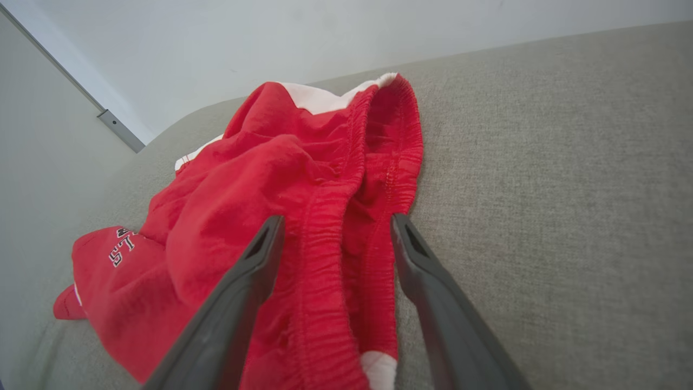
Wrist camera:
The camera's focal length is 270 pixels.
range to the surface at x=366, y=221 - 14.4 cm
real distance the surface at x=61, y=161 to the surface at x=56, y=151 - 3.1 cm
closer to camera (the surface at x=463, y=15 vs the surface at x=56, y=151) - the surface at x=463, y=15
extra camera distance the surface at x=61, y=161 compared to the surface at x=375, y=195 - 60.8 cm
